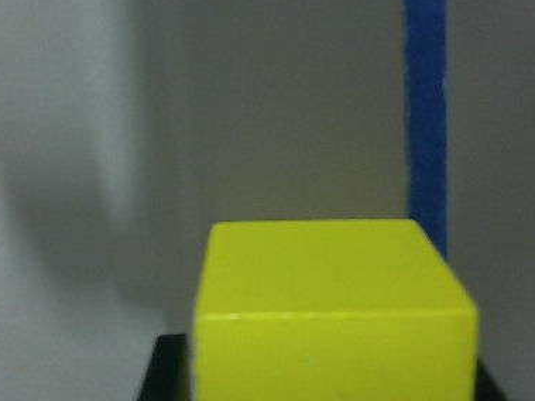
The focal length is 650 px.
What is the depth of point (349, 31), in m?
0.153
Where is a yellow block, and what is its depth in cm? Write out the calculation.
Pixel: (339, 326)
Edges: (195, 344), (476, 344)
Size in the image = 476 - 195 = 281 px
Actual size ≈ 5.1 cm
Depth = focal length · actual size / size in the image = 650 · 5.1 / 281 = 11.8 cm
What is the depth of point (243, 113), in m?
0.157
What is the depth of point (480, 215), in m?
0.162
